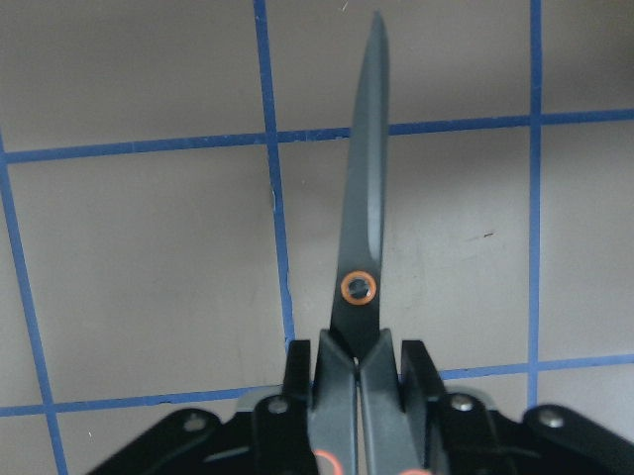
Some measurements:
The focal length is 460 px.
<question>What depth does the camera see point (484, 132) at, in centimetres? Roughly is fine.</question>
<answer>41 cm.</answer>
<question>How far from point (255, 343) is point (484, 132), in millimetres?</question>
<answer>289 mm.</answer>
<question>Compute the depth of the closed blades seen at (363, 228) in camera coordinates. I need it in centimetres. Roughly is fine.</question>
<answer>15 cm.</answer>
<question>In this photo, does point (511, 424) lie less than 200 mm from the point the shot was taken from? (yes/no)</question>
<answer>Yes.</answer>
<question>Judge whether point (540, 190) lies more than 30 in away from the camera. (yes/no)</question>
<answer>No.</answer>
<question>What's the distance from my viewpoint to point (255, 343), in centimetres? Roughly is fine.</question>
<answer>43 cm.</answer>
